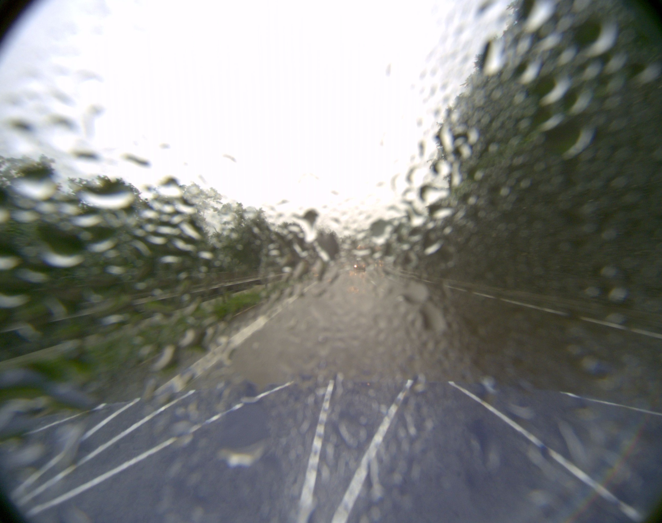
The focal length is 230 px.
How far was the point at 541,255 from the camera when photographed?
9142 millimetres

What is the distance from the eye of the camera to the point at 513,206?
1158cm

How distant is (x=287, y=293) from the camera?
12005 mm

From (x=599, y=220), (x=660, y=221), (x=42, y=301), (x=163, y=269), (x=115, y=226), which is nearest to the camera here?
(x=660, y=221)

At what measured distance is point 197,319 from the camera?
6040 millimetres

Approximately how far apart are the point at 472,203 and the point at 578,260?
31.5ft

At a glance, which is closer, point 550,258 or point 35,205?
point 550,258

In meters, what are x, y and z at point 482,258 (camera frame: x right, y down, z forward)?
(8.52, -0.33, 13.20)

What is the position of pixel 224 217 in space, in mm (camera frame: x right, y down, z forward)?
(-23991, -10270, 51800)

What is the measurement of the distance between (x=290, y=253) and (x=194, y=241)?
2953 cm

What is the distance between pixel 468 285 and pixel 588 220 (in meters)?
6.27

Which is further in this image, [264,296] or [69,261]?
[69,261]

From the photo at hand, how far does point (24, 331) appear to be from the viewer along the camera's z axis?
6.74 meters

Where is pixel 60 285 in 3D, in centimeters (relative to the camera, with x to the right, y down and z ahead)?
(-1275, 98, 1090)

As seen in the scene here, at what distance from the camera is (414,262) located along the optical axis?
28.0 metres

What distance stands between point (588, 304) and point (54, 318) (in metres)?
17.7

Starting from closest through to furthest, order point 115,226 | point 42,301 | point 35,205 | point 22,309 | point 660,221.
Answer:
point 660,221
point 22,309
point 42,301
point 35,205
point 115,226

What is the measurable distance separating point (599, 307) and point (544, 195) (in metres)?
5.23

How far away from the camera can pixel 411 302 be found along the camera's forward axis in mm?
8991

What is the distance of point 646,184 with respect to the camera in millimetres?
6252

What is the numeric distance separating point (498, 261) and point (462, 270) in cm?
350

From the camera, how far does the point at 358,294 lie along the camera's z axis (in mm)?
11408
